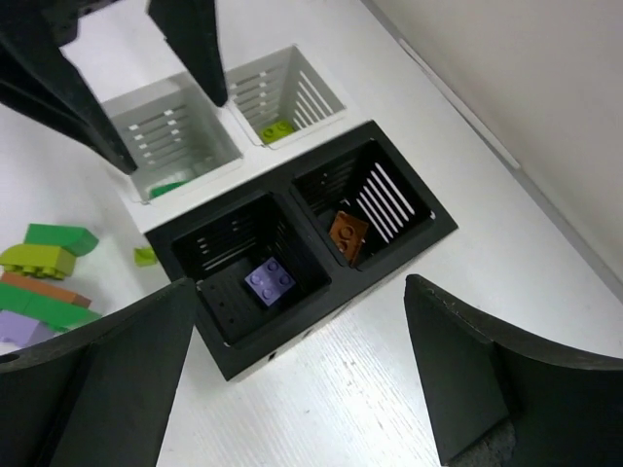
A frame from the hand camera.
**Question:** If a box is put right beside the orange brick near column 35, row 286 on its left-hand side in the picture, is it horizontally closer to the purple brick near column 269, row 281 than the orange brick near column 35, row 286 is?
A: no B: yes
**Answer:** A: no

**Question:** Interpolating halfway from the purple brick near column 269, row 281 toward the green brick near column 76, row 240, is the new point to the left or right of where you started?
A: left B: right
**Answer:** A: left

**Question:** Which image direction, right or left, takes a centred tool toward the green brick near column 76, row 240?
A: right B: left
**Answer:** B: left

